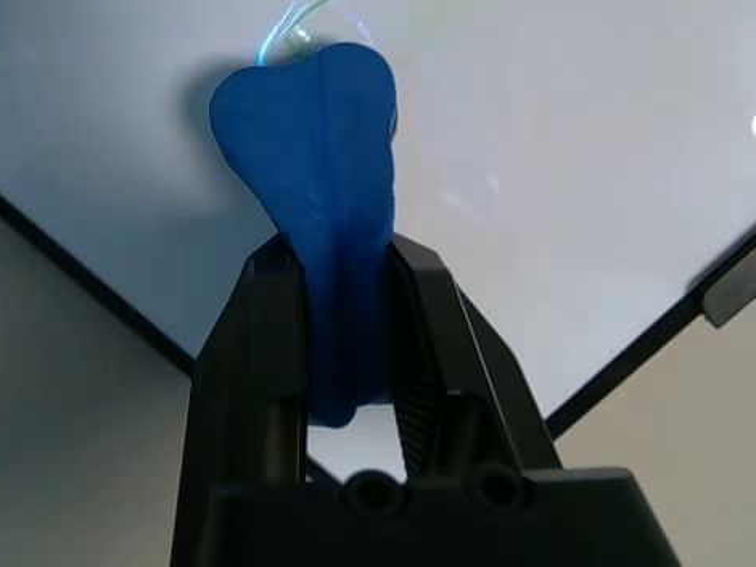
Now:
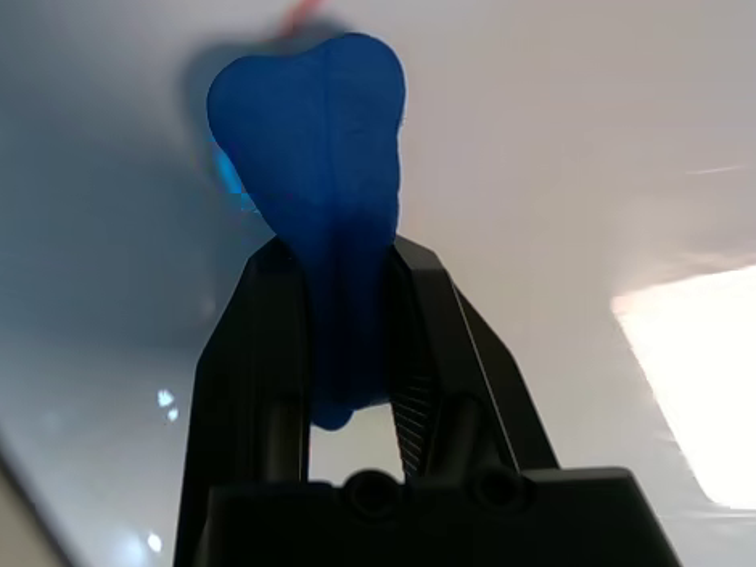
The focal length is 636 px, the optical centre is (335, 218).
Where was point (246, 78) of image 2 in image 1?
moved
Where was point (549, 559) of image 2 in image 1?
on the gripper
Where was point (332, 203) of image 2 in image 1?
moved
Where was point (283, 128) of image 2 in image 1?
moved
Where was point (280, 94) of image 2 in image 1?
moved
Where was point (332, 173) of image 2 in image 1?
moved
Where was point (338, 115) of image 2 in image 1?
moved
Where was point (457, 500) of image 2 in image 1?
on the gripper
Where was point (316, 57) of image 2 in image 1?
moved
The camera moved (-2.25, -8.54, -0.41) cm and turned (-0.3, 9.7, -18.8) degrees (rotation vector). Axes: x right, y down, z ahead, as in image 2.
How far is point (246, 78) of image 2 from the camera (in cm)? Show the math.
In image 1: it moved, so can't triangulate
Depth ~ 12.5 cm
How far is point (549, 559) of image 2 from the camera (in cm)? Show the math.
In image 1: it moves with the camera, so can't triangulate
Depth ~ 6.2 cm
